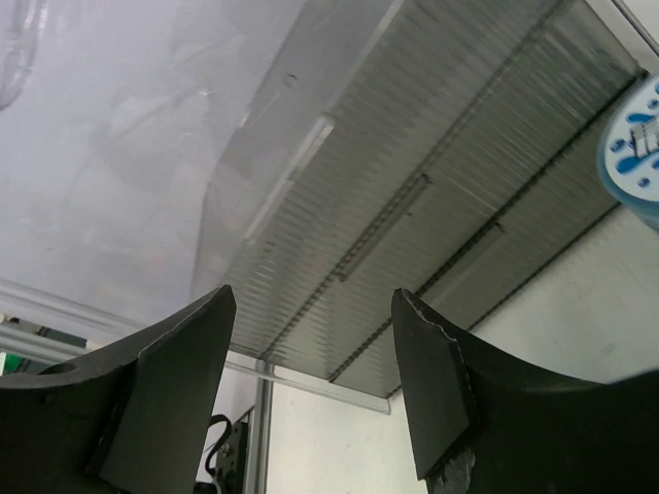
- Give the depth of point [351, 253] relative to the camera. Tell me briefly.
- 21.3 centimeters, roughly.
- Give the depth of point [614, 353] relative to the camera. Tell me briefly.
- 18.2 centimeters, roughly.
- Give the depth of point [269, 275] relative to the camera. Tell me briefly.
- 21.7 centimeters, roughly.
- Give the depth of point [578, 235] relative to the camera. Tell me briefly.
- 21.6 centimeters, roughly.
- Give the depth of point [598, 79] relative to the camera. Tell me briefly.
- 16.5 centimeters, roughly.
- Give the depth of point [539, 323] relative to the camera. Tell me briefly.
- 22.0 centimeters, roughly.
